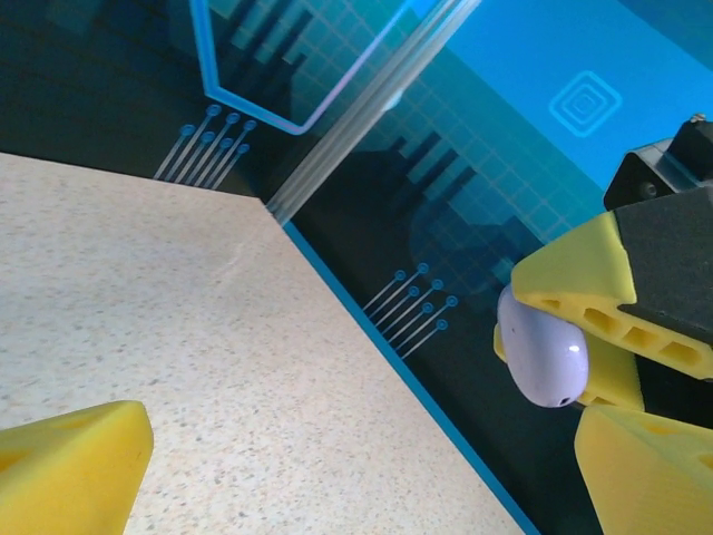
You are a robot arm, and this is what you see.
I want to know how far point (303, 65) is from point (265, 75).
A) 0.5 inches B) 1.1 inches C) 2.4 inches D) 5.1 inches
C
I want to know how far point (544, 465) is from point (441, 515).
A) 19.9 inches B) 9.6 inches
B
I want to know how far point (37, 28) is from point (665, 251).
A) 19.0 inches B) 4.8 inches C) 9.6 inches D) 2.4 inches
A
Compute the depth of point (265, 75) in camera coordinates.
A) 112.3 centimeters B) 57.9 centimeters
B
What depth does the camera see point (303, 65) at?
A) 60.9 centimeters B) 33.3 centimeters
A
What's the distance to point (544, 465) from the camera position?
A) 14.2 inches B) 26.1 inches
B
